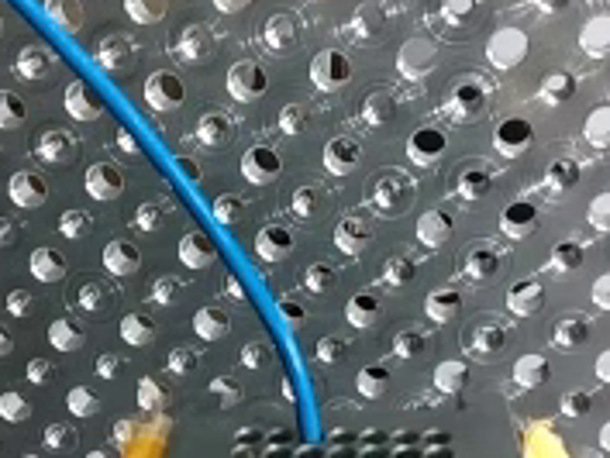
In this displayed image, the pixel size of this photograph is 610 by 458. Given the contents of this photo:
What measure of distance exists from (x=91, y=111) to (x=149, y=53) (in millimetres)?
22

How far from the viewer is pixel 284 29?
241 mm

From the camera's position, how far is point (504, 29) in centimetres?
23.4

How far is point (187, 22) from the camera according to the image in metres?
0.244

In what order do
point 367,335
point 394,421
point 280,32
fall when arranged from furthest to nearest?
point 367,335 → point 280,32 → point 394,421

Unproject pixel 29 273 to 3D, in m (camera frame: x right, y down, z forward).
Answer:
(-0.071, 0.012, 0.271)

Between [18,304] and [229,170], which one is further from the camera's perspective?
[18,304]

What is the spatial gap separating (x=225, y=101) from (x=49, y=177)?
5.0 cm

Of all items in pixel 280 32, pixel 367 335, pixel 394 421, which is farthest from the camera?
pixel 367 335

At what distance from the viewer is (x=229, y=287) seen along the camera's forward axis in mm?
264

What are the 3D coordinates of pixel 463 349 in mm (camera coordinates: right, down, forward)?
(40, 30, 260)

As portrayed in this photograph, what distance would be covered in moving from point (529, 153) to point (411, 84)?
0.031m

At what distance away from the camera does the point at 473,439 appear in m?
0.119

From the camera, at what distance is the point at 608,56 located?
0.761ft

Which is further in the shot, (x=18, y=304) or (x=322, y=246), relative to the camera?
(x=18, y=304)

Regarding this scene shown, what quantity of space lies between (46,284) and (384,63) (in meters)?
0.104

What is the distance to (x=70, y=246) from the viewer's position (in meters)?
0.266

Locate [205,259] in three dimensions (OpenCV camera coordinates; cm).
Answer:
(-2.5, 0.8, 26.4)

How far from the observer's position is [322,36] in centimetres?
24.0

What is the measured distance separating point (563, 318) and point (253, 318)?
0.078 meters

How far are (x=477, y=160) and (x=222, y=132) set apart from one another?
0.062m

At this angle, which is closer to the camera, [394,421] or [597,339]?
[394,421]

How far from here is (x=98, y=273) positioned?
268 mm
